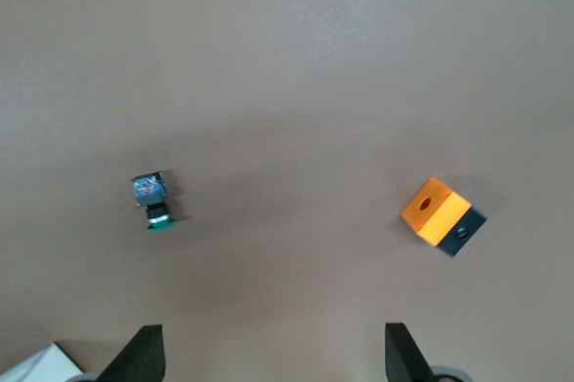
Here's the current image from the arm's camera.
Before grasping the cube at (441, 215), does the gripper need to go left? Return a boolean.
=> false
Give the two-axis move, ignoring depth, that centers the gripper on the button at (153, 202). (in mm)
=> 185mm left, 7mm up
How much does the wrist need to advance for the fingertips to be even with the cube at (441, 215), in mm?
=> 324mm
